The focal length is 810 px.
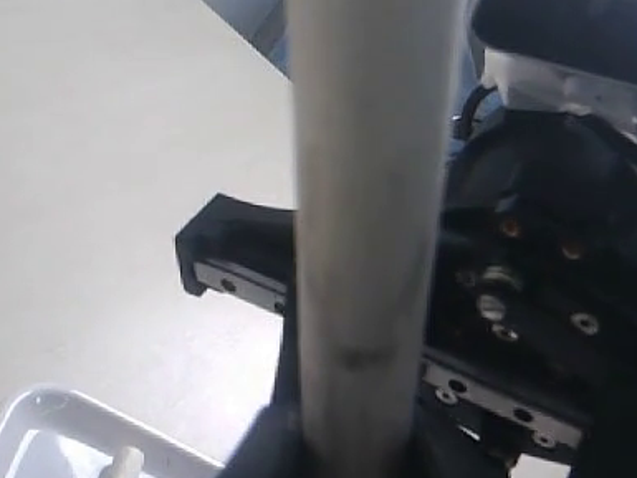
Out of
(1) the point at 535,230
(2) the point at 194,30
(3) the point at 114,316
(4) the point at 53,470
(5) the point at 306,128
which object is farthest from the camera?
(2) the point at 194,30

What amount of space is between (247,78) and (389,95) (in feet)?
2.654

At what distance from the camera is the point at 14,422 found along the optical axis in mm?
384

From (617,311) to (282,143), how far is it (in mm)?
660

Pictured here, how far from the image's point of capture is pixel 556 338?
0.513ft

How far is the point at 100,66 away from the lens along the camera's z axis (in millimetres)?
682

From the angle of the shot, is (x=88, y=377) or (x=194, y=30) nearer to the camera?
(x=88, y=377)

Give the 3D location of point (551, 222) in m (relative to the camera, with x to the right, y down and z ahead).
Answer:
(0.045, -0.003, 0.156)

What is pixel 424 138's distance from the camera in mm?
70

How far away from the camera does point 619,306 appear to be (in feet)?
0.493

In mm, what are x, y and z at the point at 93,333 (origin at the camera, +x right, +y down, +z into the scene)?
(-125, 53, 460)

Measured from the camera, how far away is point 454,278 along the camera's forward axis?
164 millimetres

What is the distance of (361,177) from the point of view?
0.071 m

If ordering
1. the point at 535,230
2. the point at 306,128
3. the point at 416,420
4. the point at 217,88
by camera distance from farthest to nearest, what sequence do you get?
1. the point at 217,88
2. the point at 535,230
3. the point at 416,420
4. the point at 306,128

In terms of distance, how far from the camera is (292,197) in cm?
72.4

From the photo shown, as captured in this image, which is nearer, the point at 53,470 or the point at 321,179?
the point at 321,179

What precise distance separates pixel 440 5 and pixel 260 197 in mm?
629

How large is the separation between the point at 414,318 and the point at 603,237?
8.2 centimetres

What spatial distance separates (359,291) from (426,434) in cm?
3.2

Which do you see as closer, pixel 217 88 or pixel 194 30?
pixel 217 88

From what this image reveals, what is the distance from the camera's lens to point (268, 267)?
174mm

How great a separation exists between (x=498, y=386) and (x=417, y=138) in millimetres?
106

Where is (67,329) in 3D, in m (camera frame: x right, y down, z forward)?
(-0.137, 0.050, 0.450)
